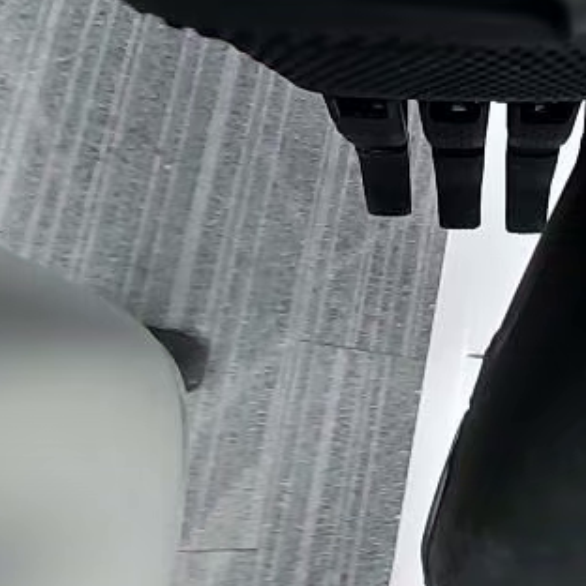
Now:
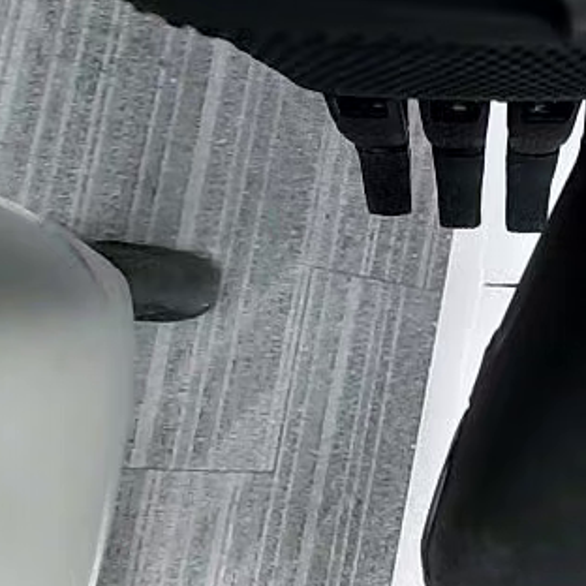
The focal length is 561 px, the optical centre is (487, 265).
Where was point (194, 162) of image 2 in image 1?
[185, 243]
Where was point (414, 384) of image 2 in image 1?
[398, 453]
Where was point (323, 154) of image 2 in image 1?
[311, 231]
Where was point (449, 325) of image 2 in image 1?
[433, 395]
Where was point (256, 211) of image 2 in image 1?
[245, 288]
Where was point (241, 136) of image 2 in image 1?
[231, 217]
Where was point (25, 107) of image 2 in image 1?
[23, 196]
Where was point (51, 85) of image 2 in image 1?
[49, 174]
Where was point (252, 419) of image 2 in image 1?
[237, 496]
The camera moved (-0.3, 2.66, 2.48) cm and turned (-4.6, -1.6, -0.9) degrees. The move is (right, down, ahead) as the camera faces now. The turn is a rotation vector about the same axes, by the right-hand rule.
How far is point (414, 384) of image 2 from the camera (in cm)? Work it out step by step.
Same point in image 1: (398, 453)
Lens distortion: small
With the camera's turn undone = (398, 453) rotated by (4.6, 1.6, 0.9) degrees = (413, 402)
Disparity in y = 402 - 384 = 18 px
Pixels from centre = 402 - 265 = 137 px
Depth = (focal length · move down - pixels from centre · move ahead) / disparity = (561 · 2.66 - 137 · 2.48) / 18 = (1492.26 - 339.76) / 18 = 1152.5 / 18 = 64.0 cm
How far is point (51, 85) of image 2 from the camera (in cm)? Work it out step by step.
Same point in image 1: (49, 174)
Lens distortion: small
With the camera's turn undone = (49, 174) rotated by (4.6, 1.6, 0.9) degrees = (68, 123)
Disparity in y = 123 - 85 = 38 px
Pixels from centre = 123 - 265 = -142 px
Depth = (focal length · move down - pixels from centre · move ahead) / disparity = (561 · 2.66 - (-142) · 2.48) / 38 = (1492.26 - (-352.16)) / 38 = 1844.42 / 38 = 48.5 cm
